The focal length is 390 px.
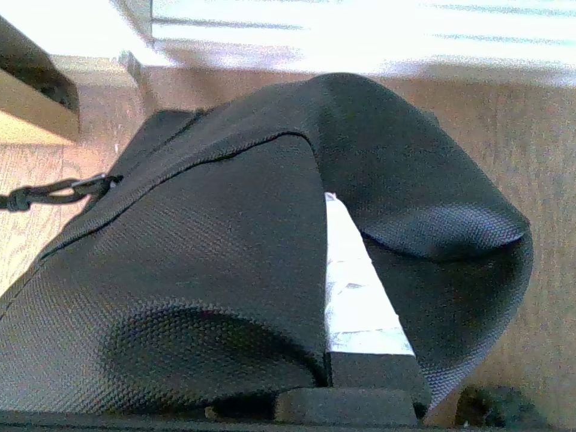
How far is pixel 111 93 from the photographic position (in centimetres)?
56.0

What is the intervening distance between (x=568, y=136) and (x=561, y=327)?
296 mm

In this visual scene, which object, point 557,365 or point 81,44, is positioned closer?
point 81,44

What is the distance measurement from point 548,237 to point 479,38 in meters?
0.32

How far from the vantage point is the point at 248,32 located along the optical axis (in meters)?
0.52

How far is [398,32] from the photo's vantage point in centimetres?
54.3

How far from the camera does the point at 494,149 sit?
0.62m

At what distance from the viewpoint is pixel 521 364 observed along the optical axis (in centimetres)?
61.0

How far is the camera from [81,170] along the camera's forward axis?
55.6cm

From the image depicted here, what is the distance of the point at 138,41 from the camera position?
1.550 feet

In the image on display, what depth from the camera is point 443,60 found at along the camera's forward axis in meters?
0.55

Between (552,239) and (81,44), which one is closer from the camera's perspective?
(81,44)

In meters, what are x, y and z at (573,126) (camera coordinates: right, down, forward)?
(0.444, -0.140, 0.634)

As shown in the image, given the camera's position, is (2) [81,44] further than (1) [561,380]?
No

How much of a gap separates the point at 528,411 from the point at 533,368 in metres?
0.07

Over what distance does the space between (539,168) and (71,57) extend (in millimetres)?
687

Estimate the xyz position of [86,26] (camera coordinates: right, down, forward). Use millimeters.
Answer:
(-218, -206, 410)

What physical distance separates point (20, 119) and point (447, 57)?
538 mm

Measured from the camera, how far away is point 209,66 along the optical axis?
0.56 meters

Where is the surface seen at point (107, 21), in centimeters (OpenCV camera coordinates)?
(-19.6, -21.2, 41.4)

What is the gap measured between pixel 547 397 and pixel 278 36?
665 mm
